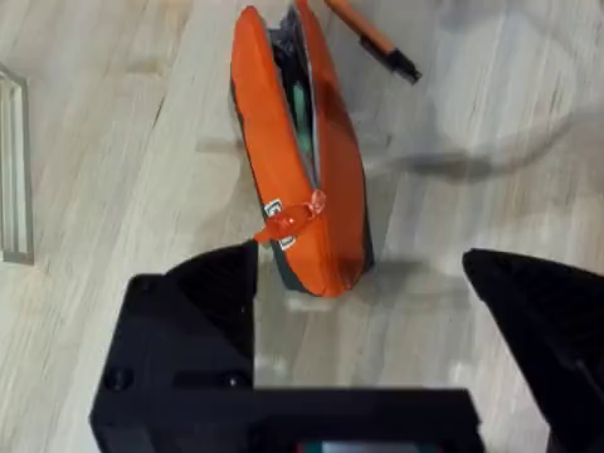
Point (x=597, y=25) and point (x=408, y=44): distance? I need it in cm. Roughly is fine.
Roughly 16 cm.
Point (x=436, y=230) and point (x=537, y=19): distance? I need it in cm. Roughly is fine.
Roughly 21 cm.
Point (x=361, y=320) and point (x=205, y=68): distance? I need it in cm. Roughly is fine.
Roughly 27 cm.
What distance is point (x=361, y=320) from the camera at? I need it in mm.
Roughly 382 mm.
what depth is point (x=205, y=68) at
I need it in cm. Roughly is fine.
Roughly 43 cm.
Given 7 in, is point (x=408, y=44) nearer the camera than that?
No.
